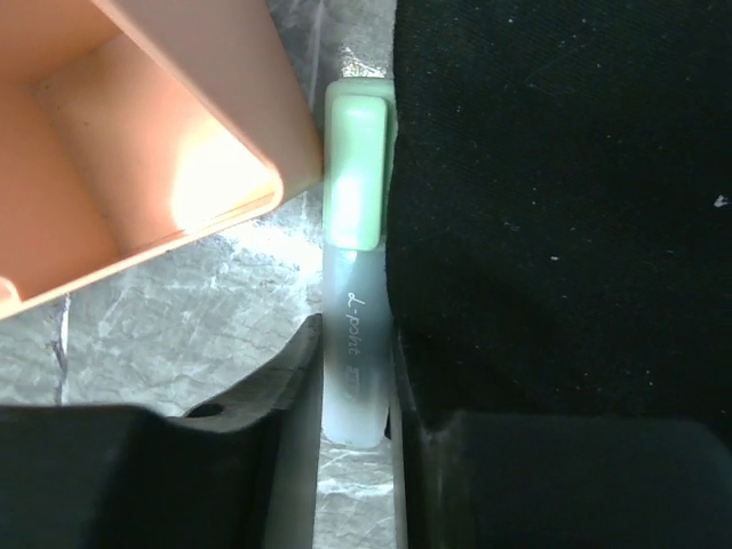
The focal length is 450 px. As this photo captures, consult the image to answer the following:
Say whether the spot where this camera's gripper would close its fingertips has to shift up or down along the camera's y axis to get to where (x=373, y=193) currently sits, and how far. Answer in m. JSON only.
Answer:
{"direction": "up", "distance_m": 0.039}

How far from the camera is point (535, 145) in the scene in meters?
0.116

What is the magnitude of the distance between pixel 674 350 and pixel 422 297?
0.242ft

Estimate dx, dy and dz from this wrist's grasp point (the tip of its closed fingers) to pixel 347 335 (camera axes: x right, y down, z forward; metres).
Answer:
(-0.003, 0.001, -0.013)

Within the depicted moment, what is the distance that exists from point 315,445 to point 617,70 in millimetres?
117

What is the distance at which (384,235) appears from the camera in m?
0.127

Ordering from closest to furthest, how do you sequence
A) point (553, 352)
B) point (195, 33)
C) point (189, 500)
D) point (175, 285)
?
point (189, 500), point (195, 33), point (553, 352), point (175, 285)

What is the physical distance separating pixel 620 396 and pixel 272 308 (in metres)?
0.115

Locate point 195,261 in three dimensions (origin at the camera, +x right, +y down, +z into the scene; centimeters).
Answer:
(-6.2, -0.4, 15.5)

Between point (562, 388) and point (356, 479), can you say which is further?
point (356, 479)

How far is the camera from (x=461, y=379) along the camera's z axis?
0.305 feet

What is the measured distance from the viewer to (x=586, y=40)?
0.337ft

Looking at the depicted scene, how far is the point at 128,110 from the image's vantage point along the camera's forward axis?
137 millimetres

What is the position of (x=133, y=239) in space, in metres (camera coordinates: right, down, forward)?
(-0.082, -0.011, 0.152)

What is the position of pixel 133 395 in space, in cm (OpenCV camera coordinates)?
(-9.8, 5.0, 18.0)

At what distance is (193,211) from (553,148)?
0.110 meters

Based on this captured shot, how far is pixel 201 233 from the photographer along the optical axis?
107 millimetres

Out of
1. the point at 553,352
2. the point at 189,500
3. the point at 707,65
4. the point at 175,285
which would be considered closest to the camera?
the point at 189,500

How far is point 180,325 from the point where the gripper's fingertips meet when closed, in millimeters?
68

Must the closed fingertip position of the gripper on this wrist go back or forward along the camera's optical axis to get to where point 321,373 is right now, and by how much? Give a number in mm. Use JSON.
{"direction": "back", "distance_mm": 23}

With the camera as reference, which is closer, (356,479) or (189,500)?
(189,500)

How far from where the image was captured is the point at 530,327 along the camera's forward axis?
0.133 meters

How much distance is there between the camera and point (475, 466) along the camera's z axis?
0.117ft

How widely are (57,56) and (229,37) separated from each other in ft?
0.235

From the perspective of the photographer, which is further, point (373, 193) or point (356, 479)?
point (356, 479)

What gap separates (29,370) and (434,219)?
18.0 cm

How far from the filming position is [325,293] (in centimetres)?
13.7
